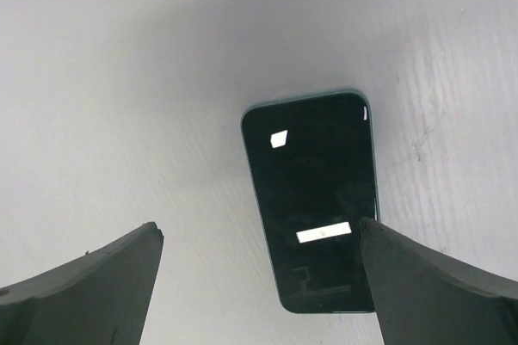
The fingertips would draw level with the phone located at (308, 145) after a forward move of 5.5 cm.
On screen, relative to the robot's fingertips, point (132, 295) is lower.
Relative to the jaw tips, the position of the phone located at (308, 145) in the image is higher.
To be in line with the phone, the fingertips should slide 2.7 cm right.
